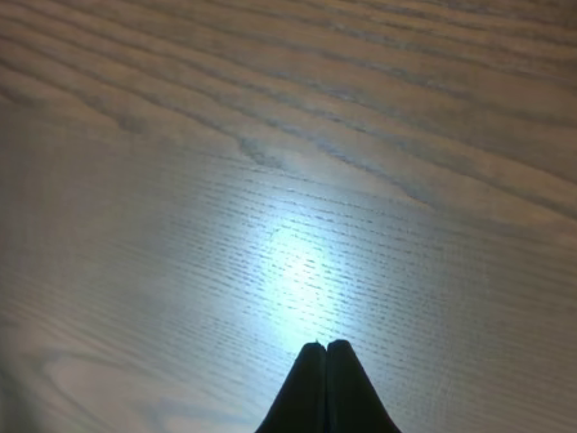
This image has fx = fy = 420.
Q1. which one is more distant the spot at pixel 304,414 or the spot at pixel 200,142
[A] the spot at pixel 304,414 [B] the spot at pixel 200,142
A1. B

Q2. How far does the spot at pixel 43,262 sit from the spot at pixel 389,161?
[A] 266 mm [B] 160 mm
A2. A

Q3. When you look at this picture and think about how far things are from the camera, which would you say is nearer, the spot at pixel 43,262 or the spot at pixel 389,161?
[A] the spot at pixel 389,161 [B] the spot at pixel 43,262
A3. A

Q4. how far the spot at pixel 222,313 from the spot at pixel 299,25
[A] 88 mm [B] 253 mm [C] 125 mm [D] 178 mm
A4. D

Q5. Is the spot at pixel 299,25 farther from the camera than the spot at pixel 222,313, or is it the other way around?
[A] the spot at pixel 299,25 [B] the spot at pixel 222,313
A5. B

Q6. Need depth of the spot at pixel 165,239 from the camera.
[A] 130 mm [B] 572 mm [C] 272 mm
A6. C

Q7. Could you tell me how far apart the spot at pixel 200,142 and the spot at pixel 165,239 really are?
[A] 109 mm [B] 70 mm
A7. B

